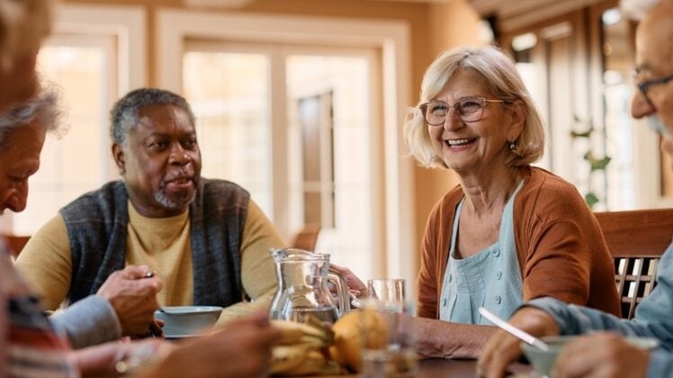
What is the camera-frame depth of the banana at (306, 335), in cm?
137.5
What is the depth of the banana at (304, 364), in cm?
136.2
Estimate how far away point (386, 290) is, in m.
1.521
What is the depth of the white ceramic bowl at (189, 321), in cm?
198.0
